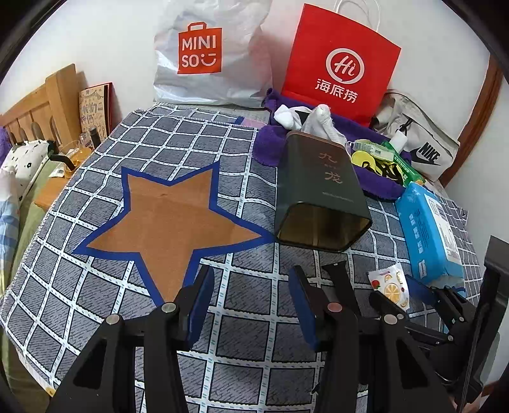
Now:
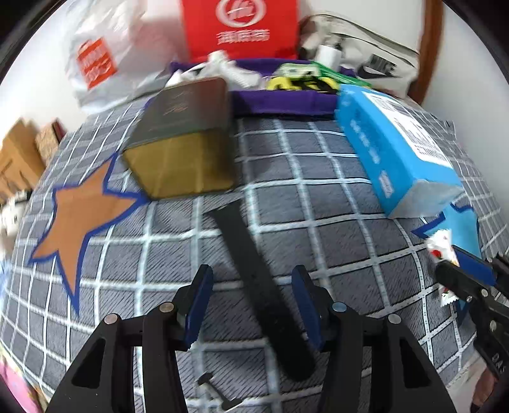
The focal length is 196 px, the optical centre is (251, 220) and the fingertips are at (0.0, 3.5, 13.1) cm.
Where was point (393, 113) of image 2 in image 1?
[438, 218]
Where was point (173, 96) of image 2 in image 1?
[319, 155]
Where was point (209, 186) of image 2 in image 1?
[323, 244]
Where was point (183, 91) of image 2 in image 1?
[324, 153]
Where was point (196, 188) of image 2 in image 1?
[313, 242]
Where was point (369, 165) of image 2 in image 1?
[413, 251]
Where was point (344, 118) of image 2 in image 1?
[404, 207]
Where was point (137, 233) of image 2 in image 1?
[264, 268]
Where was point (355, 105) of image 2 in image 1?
[418, 205]
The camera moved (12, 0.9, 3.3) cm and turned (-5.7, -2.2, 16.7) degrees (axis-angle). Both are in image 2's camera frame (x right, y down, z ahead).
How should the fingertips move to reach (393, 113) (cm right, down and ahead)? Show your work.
Match in image 1: (438, 218)
Lens distortion: too large to triangulate
Estimated depth ≈ 13.6 cm
Right of the camera ≈ 14.3 cm
Down from the camera ≈ -10.8 cm
From the fingertips = (right, down, depth) - fingertips = (14.3, -10.8, 13.6) - (0.0, 3.5, 13.1) = (14.3, -14.3, 0.5) cm
Between the fingers? no
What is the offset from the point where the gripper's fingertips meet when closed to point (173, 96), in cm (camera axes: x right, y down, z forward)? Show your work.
Match in image 1: (319, 155)
Lens distortion: too large to triangulate
Estimated depth ≈ 14.1 cm
Right of the camera ≈ -7.0 cm
Down from the camera ≈ -11.3 cm
From the fingertips = (right, down, depth) - fingertips = (-7.0, -11.3, 14.1) - (0.0, 3.5, 13.1) = (-7.0, -14.8, 1.0) cm
Between the fingers? no
